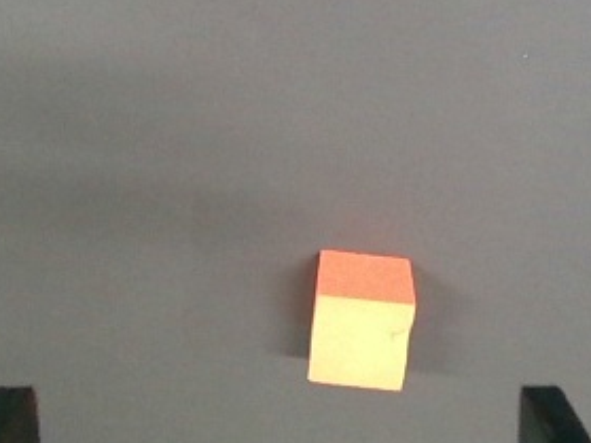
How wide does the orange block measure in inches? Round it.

2

